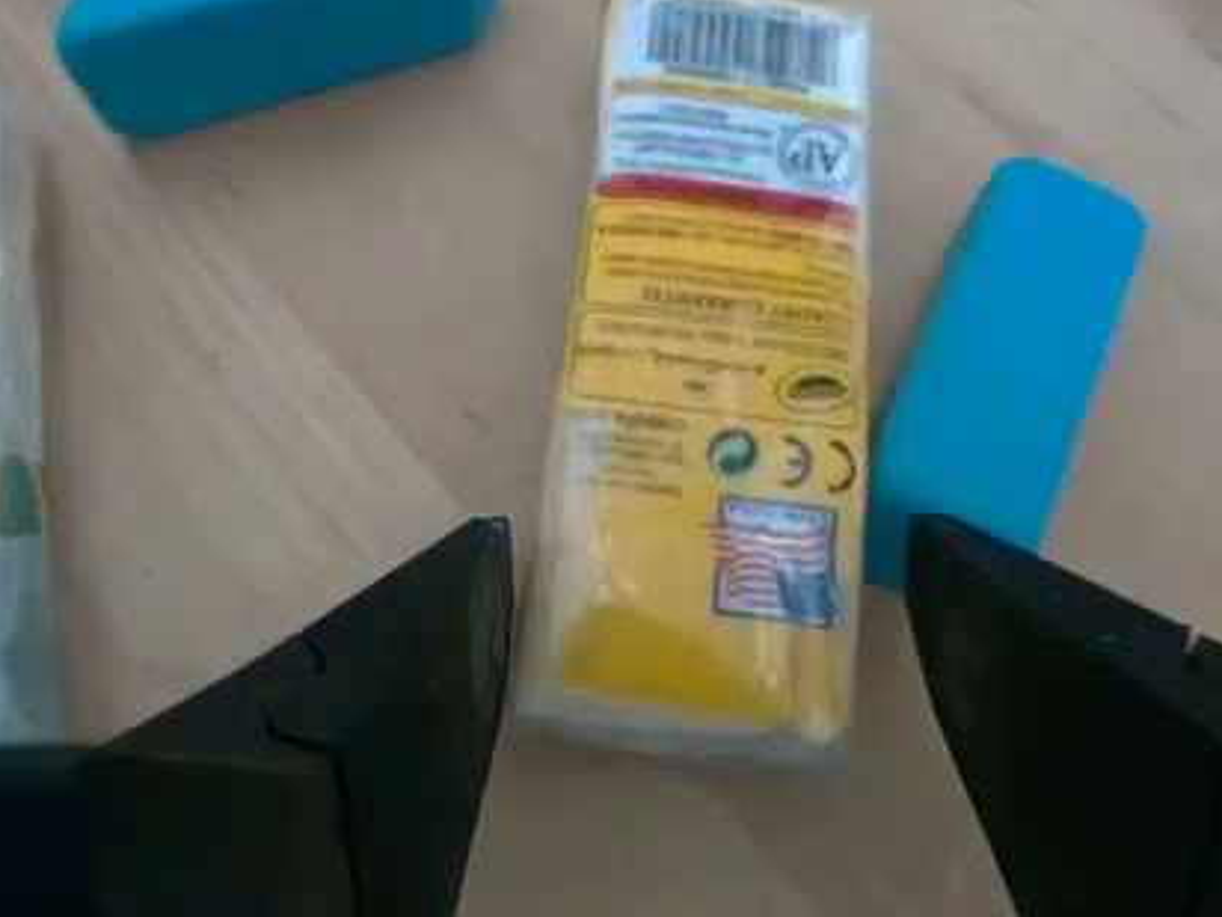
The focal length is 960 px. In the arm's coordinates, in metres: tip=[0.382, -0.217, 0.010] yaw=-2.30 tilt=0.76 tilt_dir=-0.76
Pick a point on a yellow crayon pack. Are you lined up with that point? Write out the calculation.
Yellow crayon pack: at (686, 660)
Where the gripper would land if lowered straight down: (708, 548)
Error right in the picture ≈ -0.004 m
Error up in the picture ≈ -0.013 m
Picture right, in the arm's axes = (cos(yaw), sin(yaw)) = (cos(-2.30), sin(-2.30)) = (-0.666, -0.746)
Picture up, in the arm's axes = (-sin(yaw), cos(yaw)) = (0.746, -0.666)
Move = error right · picture right + error up · picture up = -0.004 · (-0.666, -0.746) + (-0.013) · (0.746, -0.666) = (-0.007, 0.012) m
Goal = tip + move = (0.382, -0.217) + (-0.007, 0.012) = (0.375, -0.205) m
Length of the move = √((-0.007)² + 0.012²) = 0.014 m
Lined up (within 0.02 m)? 0.014 < 0.02, so yes
